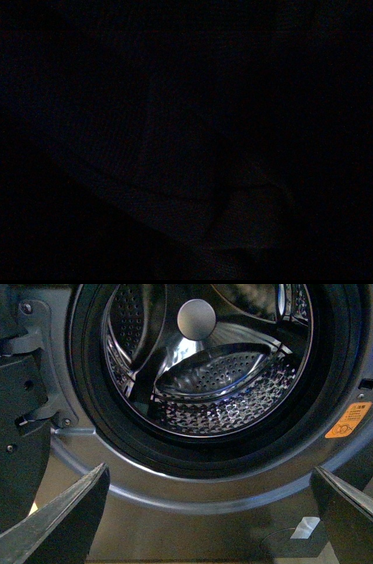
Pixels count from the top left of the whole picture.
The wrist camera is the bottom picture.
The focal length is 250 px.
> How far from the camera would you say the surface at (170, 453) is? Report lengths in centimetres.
43.6
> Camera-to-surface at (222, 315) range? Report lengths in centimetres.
72.0
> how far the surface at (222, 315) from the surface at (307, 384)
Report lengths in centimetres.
42.7
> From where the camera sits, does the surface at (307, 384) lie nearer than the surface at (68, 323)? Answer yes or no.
no
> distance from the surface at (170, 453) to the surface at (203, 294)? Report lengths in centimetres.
47.7
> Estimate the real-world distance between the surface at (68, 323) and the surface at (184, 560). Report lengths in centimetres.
57.0
